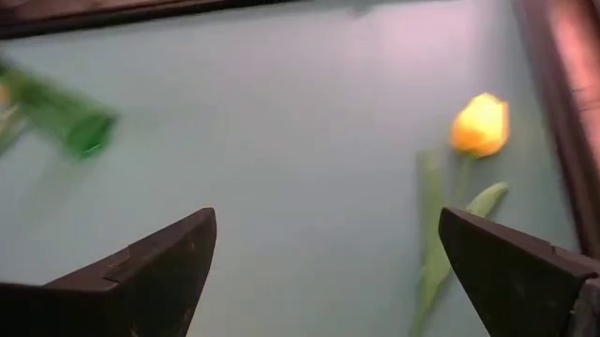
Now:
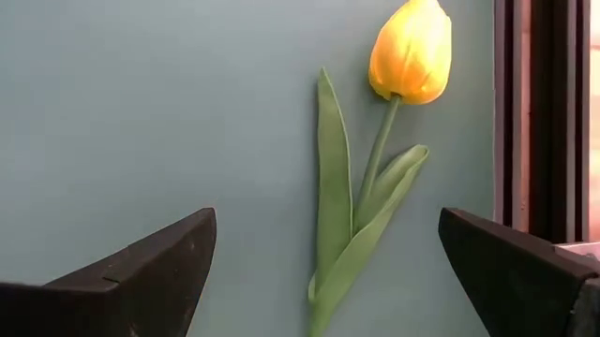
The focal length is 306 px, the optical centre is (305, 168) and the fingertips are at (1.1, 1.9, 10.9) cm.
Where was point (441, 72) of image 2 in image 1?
[494, 133]
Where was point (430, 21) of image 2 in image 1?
[482, 106]
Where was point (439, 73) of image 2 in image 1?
[493, 133]
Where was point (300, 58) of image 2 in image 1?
[408, 143]
